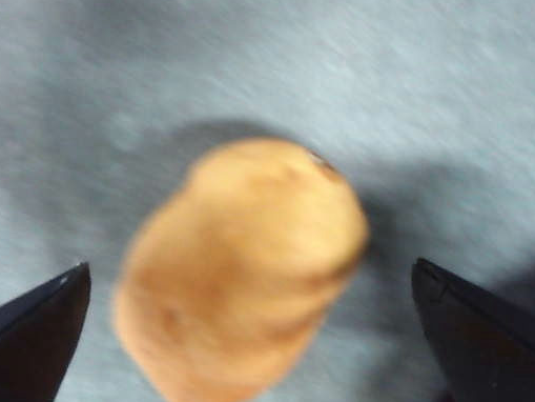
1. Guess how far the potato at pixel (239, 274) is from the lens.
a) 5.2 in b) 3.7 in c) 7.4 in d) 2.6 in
a
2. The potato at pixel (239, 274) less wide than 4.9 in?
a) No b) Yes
b
